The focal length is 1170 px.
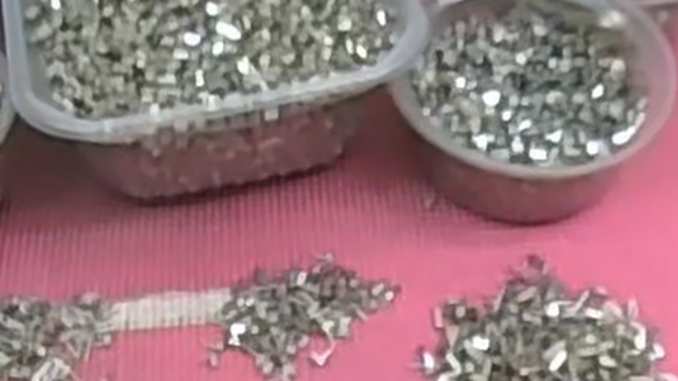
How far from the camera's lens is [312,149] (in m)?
0.50

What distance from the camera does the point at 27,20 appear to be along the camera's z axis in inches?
19.68

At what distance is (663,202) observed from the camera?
20.14 inches

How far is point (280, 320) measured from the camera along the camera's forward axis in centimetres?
46.8

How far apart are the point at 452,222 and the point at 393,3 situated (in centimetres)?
9.6

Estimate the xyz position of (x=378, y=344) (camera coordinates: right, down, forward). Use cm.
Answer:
(1.5, 6.0, 46.3)

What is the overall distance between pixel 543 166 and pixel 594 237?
52mm

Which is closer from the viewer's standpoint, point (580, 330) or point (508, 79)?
point (580, 330)

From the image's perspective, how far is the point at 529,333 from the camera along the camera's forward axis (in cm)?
45.5

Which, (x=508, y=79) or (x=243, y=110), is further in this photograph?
(x=508, y=79)

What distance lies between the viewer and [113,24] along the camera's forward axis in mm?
513

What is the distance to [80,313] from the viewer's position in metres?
0.47

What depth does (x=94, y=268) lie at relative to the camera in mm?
491

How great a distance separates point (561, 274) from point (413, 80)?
102 millimetres

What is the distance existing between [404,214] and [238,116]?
0.09 metres

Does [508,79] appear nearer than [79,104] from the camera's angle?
No

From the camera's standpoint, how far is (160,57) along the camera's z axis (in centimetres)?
49.1

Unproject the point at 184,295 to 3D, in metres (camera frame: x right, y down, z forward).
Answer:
(-0.064, 0.044, 0.481)

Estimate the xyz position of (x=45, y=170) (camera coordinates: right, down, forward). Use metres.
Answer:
(-0.134, -0.009, 0.525)

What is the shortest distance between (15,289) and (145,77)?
104mm

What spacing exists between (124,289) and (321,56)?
0.422 feet
